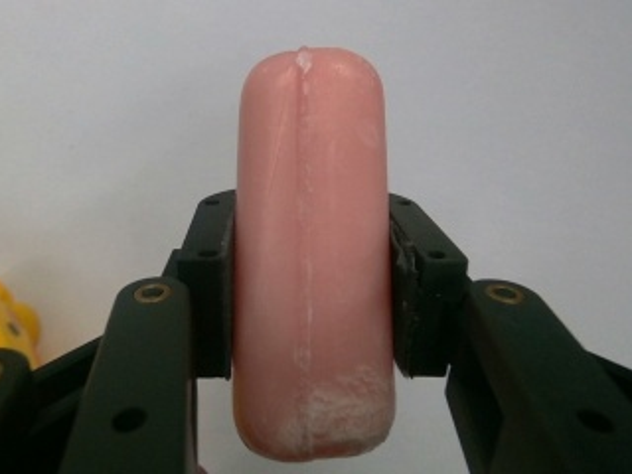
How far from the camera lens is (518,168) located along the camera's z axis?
233 millimetres

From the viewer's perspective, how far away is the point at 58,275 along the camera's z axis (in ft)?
0.630

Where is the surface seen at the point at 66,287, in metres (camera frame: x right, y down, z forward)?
(-0.117, 0.024, 0.191)

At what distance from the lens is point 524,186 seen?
0.230m

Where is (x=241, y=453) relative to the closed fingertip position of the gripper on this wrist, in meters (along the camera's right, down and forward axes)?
(-0.026, 0.095, 0.069)

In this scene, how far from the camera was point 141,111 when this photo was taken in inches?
8.84

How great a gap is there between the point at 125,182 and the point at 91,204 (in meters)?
0.020

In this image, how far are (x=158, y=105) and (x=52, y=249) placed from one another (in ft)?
0.308

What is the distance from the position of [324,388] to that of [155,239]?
0.513 ft

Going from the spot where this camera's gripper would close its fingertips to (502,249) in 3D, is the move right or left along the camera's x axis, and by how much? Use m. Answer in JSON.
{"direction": "right", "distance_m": 0.095}

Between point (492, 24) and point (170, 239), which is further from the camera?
point (492, 24)

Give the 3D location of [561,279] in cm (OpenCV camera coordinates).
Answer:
(11.7, 2.0, 21.5)

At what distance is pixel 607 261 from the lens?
0.221 m

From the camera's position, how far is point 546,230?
223 mm

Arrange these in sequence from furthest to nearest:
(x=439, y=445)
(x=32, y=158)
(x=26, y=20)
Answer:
(x=26, y=20) > (x=32, y=158) > (x=439, y=445)

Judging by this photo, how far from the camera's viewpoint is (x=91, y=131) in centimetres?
21.8

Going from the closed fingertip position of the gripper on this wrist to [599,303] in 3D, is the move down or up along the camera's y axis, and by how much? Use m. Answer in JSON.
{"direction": "down", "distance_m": 0.036}

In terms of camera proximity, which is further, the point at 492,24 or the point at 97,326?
the point at 492,24

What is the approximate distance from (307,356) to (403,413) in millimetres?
137

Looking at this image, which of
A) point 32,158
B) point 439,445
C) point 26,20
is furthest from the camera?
point 26,20

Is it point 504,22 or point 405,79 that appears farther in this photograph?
point 504,22

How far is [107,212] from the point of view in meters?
0.204

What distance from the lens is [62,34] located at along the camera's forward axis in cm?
23.7

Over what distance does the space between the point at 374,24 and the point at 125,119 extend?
6.11 inches

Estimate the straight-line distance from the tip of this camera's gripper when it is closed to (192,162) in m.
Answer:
0.129

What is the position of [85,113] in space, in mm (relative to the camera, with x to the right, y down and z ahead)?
(-125, -67, 221)
